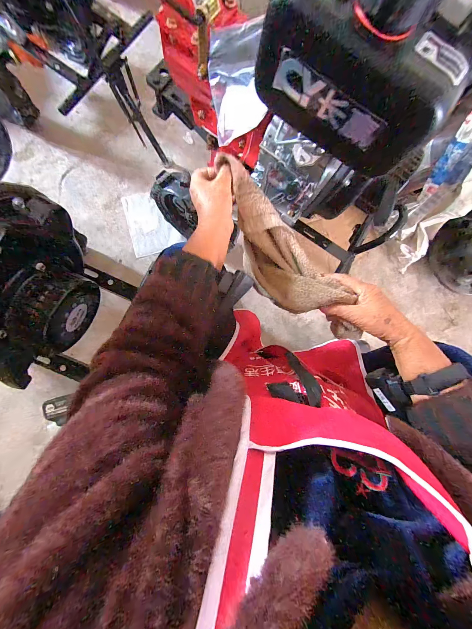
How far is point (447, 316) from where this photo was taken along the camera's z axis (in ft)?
3.222

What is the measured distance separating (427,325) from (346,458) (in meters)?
1.037

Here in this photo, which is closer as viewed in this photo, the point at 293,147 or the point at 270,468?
the point at 270,468

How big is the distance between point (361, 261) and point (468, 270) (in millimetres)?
362

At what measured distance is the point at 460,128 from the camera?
2.273 ft

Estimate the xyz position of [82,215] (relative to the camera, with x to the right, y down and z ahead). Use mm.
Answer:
(-555, -360, 902)

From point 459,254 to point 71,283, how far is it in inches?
48.28

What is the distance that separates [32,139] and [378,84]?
1.173 meters

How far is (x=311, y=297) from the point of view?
39.1cm

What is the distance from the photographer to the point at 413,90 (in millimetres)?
243

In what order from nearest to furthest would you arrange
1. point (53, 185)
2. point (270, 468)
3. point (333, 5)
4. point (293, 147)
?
point (270, 468) < point (333, 5) < point (293, 147) < point (53, 185)

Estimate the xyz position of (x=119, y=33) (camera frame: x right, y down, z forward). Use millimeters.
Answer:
(-304, -734, 651)

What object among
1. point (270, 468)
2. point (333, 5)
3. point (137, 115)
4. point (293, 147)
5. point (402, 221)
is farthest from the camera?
point (137, 115)

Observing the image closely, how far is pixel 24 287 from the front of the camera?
35.9 centimetres

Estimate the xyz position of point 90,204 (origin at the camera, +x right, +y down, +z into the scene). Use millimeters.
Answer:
(-531, -404, 914)

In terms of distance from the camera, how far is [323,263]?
96.2cm

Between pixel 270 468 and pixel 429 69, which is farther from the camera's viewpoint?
pixel 429 69

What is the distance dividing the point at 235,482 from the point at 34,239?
410mm

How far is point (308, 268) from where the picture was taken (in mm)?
405

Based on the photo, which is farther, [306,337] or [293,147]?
[306,337]

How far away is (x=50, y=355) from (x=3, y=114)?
98.2 centimetres

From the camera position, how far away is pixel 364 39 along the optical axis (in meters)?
0.232

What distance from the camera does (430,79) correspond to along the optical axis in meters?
0.236
